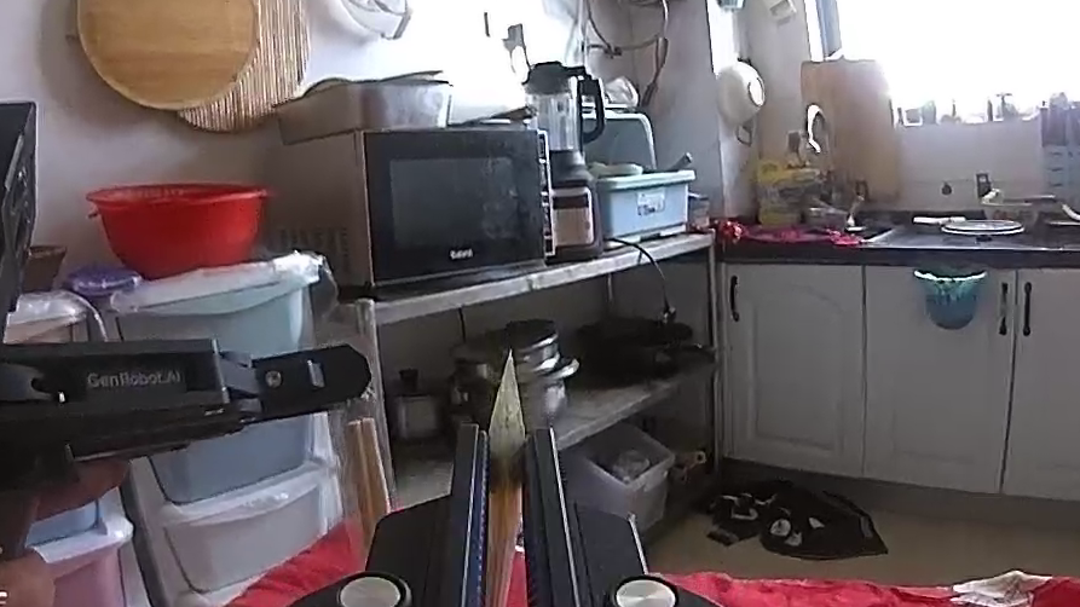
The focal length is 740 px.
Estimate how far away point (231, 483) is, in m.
1.048
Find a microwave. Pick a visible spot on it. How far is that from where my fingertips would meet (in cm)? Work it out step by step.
Where the fingertips would meet: at (509, 473), depth ≈ 12.9 cm
Microwave: at (399, 207), depth ≈ 122.8 cm
Forward = object depth - fingertip depth = 122.8 - 12.9 = 109.9 cm
Right of the fingertips ≈ -17.3 cm
Down from the fingertips ≈ -13.9 cm
Total distance = √(forward² + right² + down²) = √(109.9² + (-17.3)² + (-13.9)²) = 112.1 cm
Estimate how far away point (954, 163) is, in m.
1.990
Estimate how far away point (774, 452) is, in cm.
198.3
